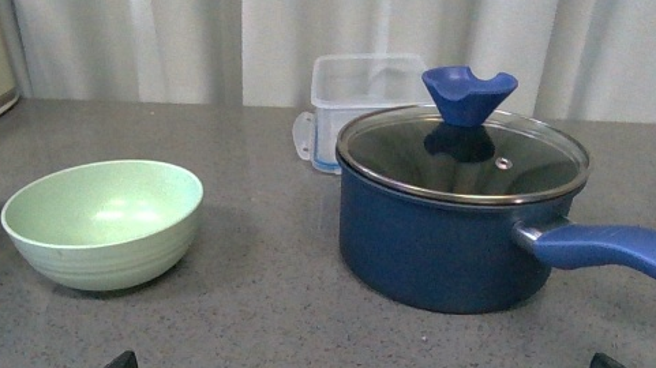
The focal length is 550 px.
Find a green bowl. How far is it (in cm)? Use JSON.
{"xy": [102, 225], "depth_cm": 43.3}
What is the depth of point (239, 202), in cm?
50.2
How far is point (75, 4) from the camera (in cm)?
71.0
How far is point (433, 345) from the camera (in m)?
0.34
